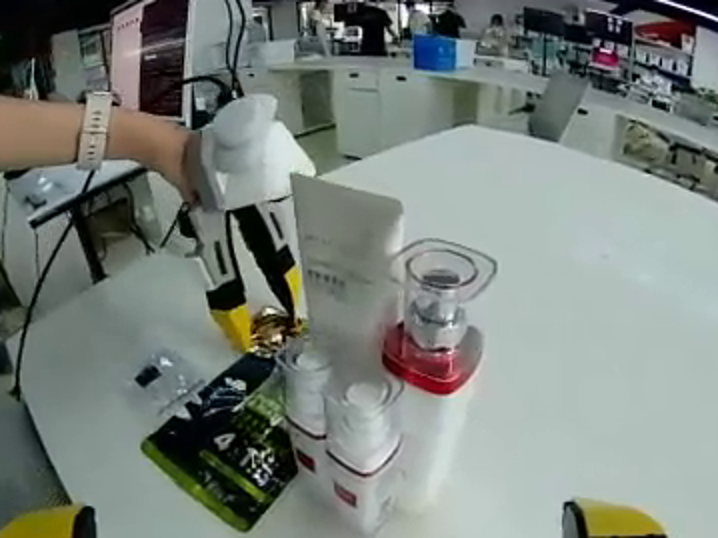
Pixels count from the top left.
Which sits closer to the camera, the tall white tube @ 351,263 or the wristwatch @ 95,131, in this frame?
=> the tall white tube
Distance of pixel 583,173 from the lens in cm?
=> roughly 78.2 cm
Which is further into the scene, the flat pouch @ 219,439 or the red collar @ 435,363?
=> the flat pouch
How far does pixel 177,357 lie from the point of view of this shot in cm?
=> roughly 34.6 cm
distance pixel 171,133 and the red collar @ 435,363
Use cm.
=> roughly 25.0 cm
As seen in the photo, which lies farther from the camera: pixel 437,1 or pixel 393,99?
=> pixel 437,1
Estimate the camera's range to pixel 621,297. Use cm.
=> roughly 41.2 cm
